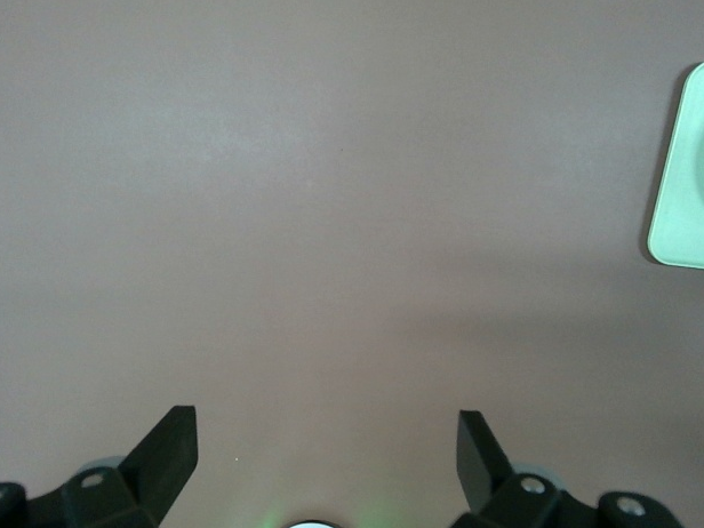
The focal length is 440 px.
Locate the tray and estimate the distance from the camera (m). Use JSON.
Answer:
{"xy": [684, 182], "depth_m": 0.581}

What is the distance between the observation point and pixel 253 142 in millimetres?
602

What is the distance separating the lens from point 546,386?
2.104 ft

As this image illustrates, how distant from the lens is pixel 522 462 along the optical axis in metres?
0.661

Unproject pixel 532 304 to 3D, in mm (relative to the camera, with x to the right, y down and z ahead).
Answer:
(255, 57, 623)

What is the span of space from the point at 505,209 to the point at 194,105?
0.444 m

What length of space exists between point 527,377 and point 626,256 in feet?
0.719

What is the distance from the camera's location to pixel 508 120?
585 mm

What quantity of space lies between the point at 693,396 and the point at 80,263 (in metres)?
0.910

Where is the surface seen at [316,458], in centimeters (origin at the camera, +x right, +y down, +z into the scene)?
(-5.5, 29.9, 67.4)

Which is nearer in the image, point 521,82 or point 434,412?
point 521,82

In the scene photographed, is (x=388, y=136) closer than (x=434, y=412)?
Yes

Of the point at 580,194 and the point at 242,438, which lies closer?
the point at 580,194

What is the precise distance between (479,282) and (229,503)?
1.700 ft

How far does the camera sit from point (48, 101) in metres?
0.603

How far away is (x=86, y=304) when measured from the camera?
2.126 ft

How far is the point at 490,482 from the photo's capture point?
0.113 metres

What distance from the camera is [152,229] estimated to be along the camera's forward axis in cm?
62.6
